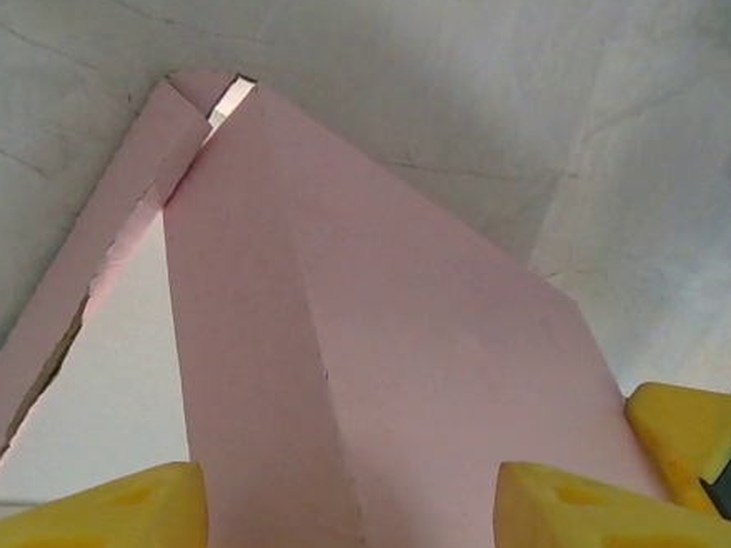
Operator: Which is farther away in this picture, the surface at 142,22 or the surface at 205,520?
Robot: surface at 142,22
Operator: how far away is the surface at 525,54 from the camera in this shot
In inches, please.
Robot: 8.7
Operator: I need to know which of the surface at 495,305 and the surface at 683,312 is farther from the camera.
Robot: surface at 683,312
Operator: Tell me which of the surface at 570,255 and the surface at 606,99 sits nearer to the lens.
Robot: surface at 606,99
